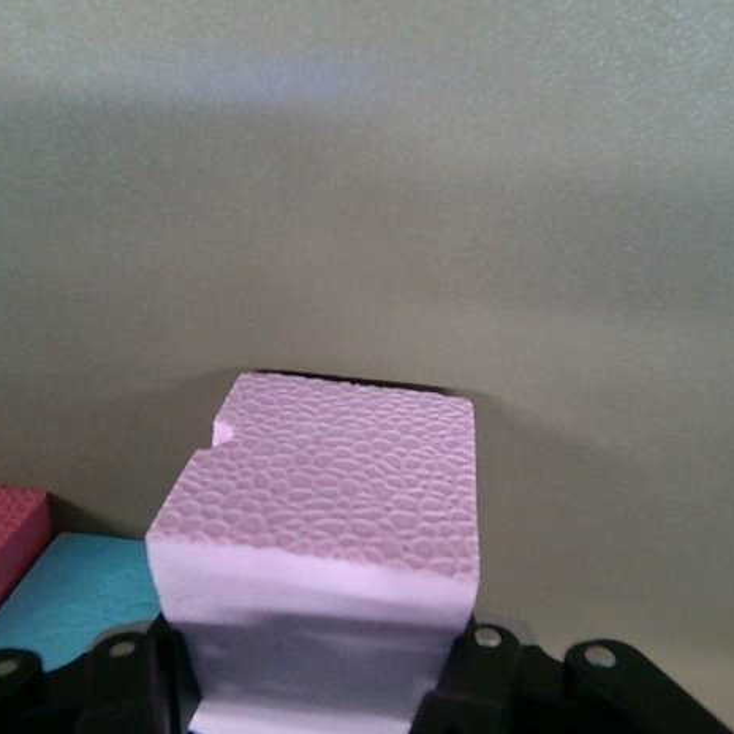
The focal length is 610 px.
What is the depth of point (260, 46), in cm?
13.4
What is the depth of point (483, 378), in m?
0.162
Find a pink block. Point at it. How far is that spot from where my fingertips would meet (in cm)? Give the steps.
Where the fingertips would meet: pixel (325, 579), depth ≈ 16.4 cm
Pink block: pixel (315, 540), depth ≈ 10.7 cm
Ahead = object depth - fingertip depth = 10.7 - 16.4 = -5.7 cm
Right of the fingertips ≈ 0.2 cm
Down from the fingertips ≈ -2.8 cm
Distance = √(ahead² + right² + down²) = √((-5.7)² + 0.2² + (-2.8)²) = 6.4 cm
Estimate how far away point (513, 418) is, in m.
0.166
